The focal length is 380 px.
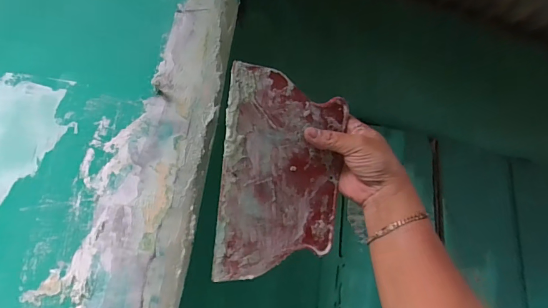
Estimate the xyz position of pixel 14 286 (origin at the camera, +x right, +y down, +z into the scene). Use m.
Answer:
(-0.219, 0.112, 0.318)

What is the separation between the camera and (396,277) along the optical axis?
1.143ft

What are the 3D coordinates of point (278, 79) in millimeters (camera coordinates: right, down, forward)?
(5, -77, 391)

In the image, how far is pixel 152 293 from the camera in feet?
1.108

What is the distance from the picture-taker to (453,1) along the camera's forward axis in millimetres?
1103

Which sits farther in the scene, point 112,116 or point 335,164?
point 335,164

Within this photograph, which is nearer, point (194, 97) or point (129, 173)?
point (129, 173)

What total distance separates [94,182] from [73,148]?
42 millimetres

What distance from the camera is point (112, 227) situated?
35.1cm

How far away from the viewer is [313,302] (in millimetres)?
635

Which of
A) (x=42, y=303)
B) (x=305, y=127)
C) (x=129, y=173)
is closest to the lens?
(x=42, y=303)

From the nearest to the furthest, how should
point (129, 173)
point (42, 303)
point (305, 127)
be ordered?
point (42, 303) < point (129, 173) < point (305, 127)

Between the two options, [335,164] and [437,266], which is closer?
[437,266]

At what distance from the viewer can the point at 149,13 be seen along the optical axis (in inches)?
17.65

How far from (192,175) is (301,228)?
0.134 m

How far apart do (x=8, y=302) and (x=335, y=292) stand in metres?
0.485

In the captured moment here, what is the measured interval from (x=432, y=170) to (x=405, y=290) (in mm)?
467

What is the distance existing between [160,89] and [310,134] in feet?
0.563

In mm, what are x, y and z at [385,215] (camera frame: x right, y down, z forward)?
(115, 64, 387)

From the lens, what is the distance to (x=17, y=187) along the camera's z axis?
349 mm

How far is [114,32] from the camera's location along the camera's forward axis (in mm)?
432

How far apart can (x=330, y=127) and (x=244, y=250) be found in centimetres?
16.5

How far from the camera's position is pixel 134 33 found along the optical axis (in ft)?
1.427
